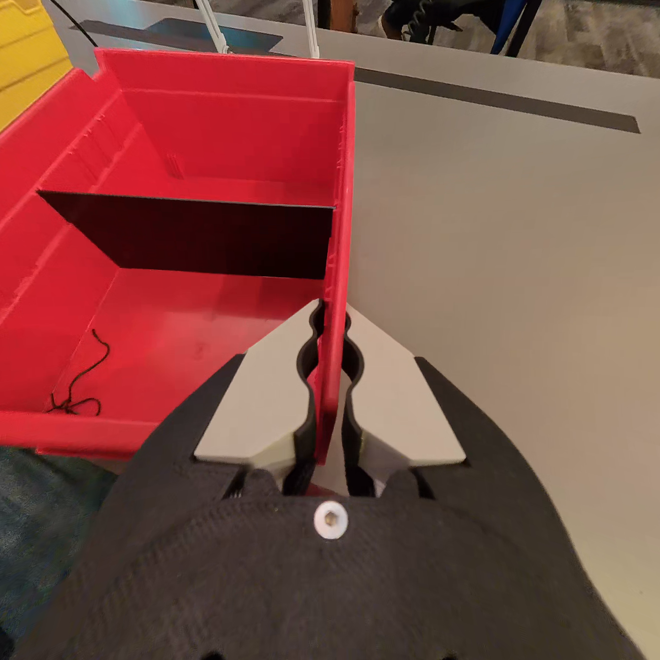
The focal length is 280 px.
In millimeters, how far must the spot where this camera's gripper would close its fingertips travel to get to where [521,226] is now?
253

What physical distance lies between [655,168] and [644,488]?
1.256ft

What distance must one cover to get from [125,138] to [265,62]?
0.458 ft

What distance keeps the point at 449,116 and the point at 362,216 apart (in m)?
0.242

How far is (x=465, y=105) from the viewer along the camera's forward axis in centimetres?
39.9

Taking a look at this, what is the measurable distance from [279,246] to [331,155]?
0.137 metres

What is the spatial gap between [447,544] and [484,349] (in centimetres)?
20.1

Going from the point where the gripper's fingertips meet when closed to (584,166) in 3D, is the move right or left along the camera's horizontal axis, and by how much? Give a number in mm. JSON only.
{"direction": "right", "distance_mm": 305}

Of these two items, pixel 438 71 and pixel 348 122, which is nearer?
pixel 348 122

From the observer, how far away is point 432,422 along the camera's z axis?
0.072m

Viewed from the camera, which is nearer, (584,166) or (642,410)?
(642,410)

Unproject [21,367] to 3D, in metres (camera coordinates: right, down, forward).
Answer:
(-0.193, 0.023, 0.173)

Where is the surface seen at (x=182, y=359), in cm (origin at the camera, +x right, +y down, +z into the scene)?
(-10.8, 2.2, 20.3)

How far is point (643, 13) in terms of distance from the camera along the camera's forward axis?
2.621m

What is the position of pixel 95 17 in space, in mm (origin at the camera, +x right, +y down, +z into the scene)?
(-462, -616, 545)

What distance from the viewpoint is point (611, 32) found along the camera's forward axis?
240.4cm

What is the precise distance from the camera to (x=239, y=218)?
18.7cm

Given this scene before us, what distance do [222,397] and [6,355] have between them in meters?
0.185

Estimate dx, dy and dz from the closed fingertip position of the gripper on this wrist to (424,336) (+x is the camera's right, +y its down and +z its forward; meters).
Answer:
(0.076, 0.020, 0.071)

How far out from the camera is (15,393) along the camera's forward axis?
16.9 centimetres

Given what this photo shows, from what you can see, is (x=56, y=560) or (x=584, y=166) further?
(x=584, y=166)

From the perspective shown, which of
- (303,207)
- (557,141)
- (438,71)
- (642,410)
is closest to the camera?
(303,207)

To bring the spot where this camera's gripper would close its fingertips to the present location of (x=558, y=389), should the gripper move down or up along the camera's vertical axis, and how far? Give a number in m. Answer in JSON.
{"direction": "down", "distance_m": 0.058}

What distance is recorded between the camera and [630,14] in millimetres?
2605

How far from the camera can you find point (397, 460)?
0.211 feet

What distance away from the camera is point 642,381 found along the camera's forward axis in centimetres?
20.6

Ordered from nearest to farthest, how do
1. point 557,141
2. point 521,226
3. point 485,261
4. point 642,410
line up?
point 642,410 → point 485,261 → point 521,226 → point 557,141
